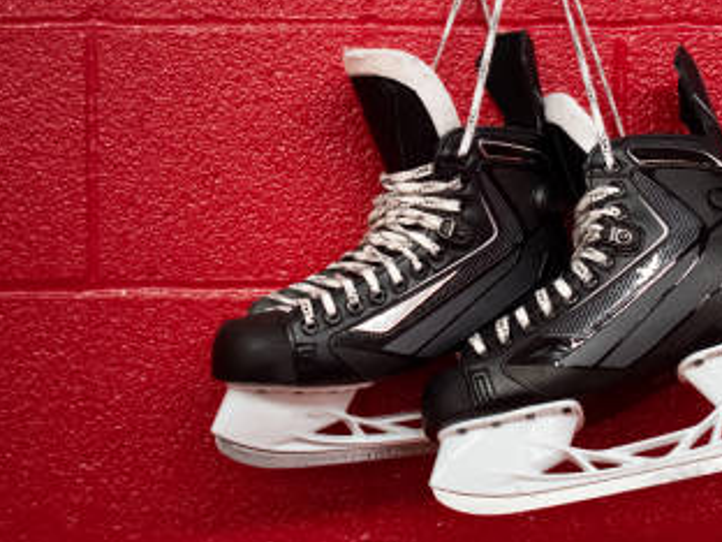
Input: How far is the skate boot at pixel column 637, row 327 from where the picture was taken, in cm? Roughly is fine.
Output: 115
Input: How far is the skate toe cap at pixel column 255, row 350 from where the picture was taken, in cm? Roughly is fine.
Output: 115
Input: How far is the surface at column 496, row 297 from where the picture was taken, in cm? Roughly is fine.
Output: 119
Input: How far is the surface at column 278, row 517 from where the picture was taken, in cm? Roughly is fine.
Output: 125
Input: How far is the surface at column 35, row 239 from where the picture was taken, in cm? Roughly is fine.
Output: 125
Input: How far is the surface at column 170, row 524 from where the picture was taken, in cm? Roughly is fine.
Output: 125
